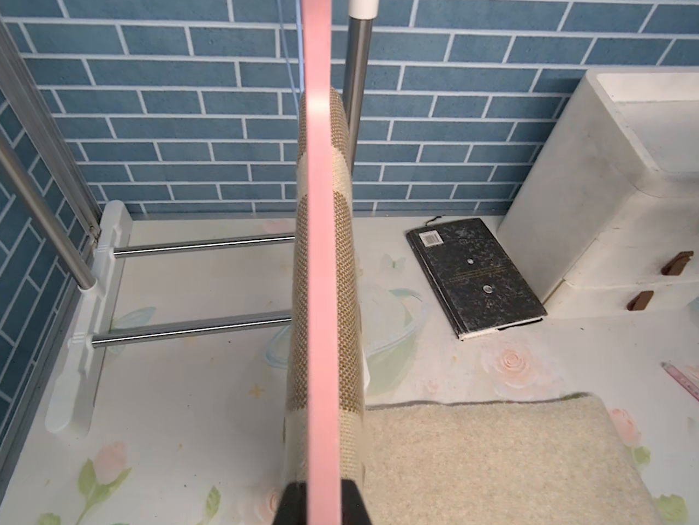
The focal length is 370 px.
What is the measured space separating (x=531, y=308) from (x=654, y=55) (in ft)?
1.378

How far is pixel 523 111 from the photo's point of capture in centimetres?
67.1

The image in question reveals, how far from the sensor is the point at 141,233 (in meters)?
0.642

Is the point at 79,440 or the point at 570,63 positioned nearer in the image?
the point at 79,440

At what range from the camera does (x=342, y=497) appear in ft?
0.267

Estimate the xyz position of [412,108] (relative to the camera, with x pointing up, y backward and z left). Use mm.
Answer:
(240, -639, -101)

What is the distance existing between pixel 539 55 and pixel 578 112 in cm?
12.6

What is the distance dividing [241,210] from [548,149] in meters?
0.552

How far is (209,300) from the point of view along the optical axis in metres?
0.566

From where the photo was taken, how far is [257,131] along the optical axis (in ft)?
2.065

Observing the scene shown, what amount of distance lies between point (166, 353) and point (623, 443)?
0.638 meters

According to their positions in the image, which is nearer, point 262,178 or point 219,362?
point 219,362

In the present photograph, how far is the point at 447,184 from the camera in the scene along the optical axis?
2.508ft

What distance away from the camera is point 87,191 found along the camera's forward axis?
0.647 metres

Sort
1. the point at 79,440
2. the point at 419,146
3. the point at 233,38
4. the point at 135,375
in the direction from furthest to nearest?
the point at 419,146 > the point at 233,38 > the point at 135,375 > the point at 79,440

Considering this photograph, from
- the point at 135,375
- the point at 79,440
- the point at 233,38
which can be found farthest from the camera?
the point at 233,38

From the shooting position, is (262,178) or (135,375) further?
(262,178)

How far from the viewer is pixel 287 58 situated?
554 mm

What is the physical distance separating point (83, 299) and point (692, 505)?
84.0cm

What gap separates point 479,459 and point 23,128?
773mm

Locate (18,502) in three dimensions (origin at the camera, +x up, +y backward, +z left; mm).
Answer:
(-255, -374, 377)

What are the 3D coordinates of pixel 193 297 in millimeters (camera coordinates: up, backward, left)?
(-54, -565, 252)

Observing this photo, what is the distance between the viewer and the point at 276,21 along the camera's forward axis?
51.7cm
